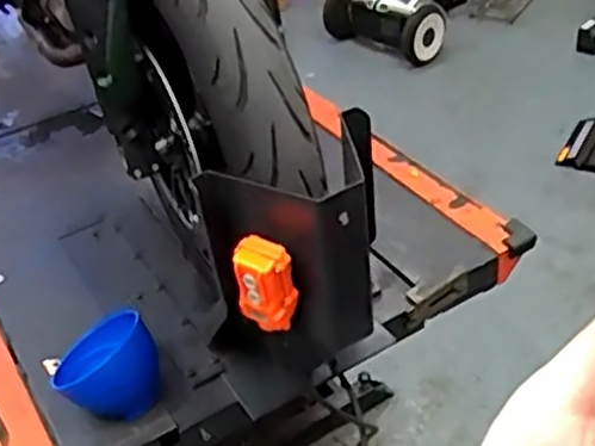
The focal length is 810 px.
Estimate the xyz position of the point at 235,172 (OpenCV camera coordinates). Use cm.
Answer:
(-7.2, -5.9, 94.8)

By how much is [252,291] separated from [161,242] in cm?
57.1

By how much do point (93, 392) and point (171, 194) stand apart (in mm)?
306

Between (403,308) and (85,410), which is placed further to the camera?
(403,308)

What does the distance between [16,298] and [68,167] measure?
406mm

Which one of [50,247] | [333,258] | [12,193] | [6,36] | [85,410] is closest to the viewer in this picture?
[333,258]

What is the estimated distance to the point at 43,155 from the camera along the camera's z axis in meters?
1.815

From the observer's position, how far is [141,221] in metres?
1.512

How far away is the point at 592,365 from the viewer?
24.9 cm

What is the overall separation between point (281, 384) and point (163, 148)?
37.6cm

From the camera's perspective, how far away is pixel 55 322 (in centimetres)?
135.0

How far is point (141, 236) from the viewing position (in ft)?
4.902

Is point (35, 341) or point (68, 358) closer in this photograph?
point (68, 358)

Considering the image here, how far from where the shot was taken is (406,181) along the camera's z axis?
1.541 m

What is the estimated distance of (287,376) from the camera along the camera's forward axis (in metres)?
1.136

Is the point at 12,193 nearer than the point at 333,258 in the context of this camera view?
No

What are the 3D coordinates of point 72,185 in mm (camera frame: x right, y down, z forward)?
(-460, -77, 1657)

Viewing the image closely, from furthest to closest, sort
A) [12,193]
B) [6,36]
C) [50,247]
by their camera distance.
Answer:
[6,36] → [12,193] → [50,247]

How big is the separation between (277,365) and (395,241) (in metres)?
0.371

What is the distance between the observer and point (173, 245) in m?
1.474

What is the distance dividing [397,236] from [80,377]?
1.900 feet

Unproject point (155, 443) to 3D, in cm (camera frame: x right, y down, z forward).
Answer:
(-19.6, 30.5, 112.3)

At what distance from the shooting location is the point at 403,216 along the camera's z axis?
1414 mm
